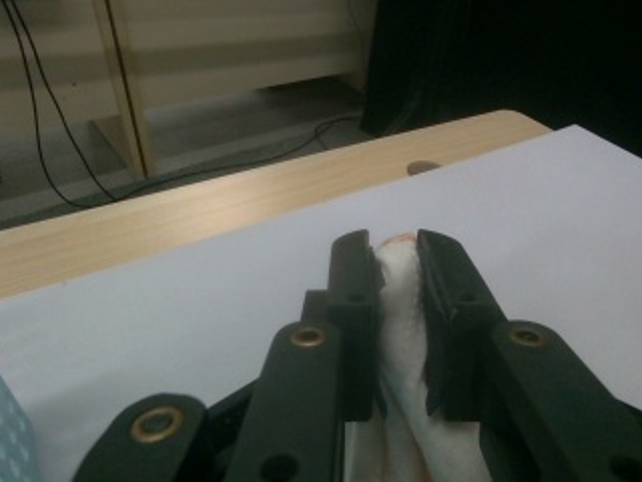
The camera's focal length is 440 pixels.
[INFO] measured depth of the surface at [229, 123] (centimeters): 180
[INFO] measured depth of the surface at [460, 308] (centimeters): 8
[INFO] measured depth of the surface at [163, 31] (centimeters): 126
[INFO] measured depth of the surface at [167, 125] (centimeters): 174
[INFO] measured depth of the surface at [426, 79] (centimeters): 141
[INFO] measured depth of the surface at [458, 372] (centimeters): 8
